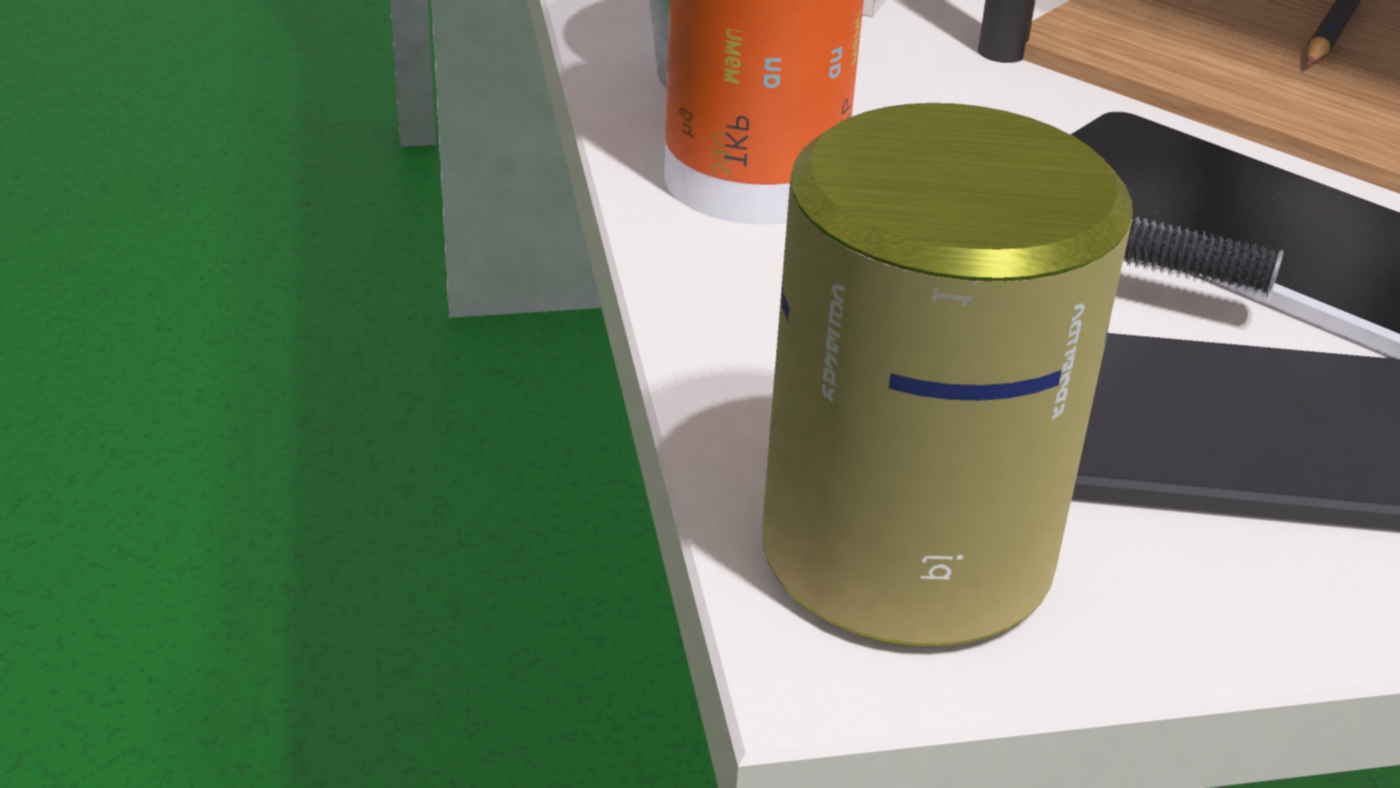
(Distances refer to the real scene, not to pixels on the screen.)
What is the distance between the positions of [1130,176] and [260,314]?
1680mm

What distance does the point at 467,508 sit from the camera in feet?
6.00

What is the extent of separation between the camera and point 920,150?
37.6cm

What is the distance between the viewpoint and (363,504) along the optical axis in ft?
6.00

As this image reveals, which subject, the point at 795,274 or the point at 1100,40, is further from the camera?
the point at 1100,40

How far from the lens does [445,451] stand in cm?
190.9

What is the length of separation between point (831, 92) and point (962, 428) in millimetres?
211

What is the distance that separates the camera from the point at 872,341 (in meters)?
0.36

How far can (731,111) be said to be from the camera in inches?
21.37

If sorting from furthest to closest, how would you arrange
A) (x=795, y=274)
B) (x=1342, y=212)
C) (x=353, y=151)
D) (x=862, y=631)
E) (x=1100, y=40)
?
(x=353, y=151)
(x=1100, y=40)
(x=1342, y=212)
(x=862, y=631)
(x=795, y=274)

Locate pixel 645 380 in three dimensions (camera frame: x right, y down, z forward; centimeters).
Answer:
(-1.6, -0.4, 49.1)

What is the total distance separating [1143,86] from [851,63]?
15.6 centimetres

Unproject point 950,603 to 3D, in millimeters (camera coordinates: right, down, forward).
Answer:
(58, 48, 393)

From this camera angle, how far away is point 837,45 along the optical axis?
1.763 feet

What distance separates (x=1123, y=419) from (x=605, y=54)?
0.29 meters

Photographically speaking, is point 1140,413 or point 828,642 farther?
point 1140,413

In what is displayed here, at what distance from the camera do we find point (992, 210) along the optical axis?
1.166ft
